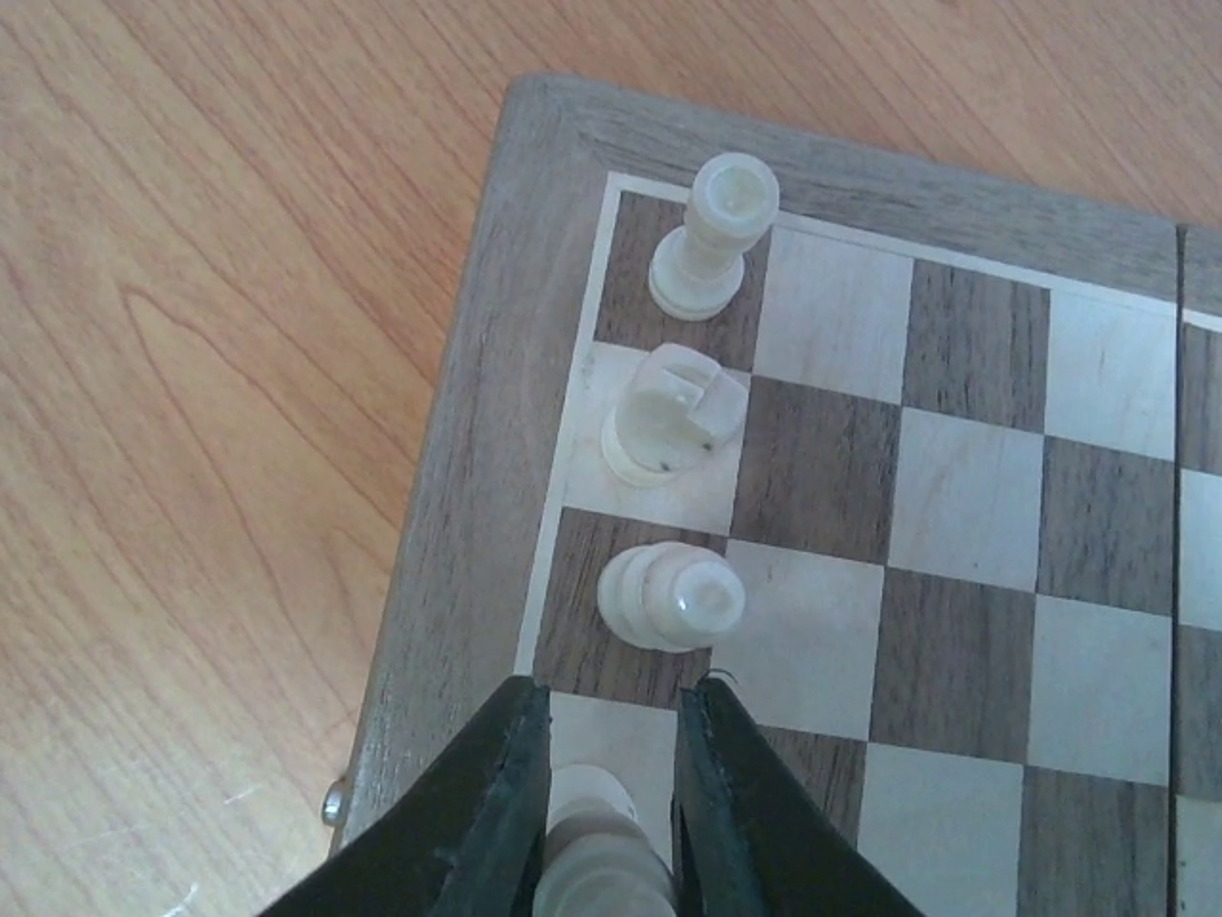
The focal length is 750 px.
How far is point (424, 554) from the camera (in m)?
0.125
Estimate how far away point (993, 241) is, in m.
0.150
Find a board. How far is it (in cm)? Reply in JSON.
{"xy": [940, 507], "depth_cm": 13.8}
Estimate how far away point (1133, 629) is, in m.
0.139
